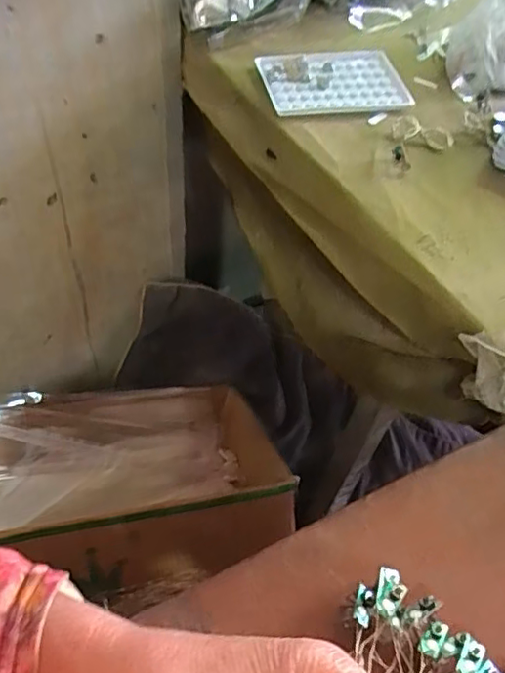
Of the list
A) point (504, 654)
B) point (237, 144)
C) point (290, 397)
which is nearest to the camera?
point (504, 654)

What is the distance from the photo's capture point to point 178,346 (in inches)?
34.23

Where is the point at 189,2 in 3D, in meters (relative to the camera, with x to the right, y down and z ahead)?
(-0.063, -0.321, 0.607)

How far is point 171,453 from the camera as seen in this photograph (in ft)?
2.85

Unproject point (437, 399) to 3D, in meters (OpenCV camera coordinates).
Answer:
(0.156, 0.055, 0.517)

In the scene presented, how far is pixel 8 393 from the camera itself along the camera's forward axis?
0.81 m

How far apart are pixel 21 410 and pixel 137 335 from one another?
0.644ft

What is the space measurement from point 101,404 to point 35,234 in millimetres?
268

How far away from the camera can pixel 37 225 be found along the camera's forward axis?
685mm

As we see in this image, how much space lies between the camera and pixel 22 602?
0.21 meters

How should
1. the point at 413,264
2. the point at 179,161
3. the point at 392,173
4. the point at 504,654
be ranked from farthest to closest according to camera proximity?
1. the point at 179,161
2. the point at 392,173
3. the point at 413,264
4. the point at 504,654

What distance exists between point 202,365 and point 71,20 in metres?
0.46

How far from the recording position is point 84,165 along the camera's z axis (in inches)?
26.39

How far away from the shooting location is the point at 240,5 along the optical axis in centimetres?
61.5

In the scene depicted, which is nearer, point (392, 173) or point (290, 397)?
point (392, 173)

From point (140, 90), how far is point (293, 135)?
216 mm

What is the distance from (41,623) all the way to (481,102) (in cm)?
57.1

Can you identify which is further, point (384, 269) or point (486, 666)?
point (384, 269)

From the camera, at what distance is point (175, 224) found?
804 millimetres

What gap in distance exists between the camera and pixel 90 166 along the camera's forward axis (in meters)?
0.68

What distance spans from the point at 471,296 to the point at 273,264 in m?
0.28

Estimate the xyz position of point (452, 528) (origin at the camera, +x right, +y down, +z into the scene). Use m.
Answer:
(0.121, 0.117, 0.362)

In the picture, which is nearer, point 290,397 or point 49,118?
point 49,118
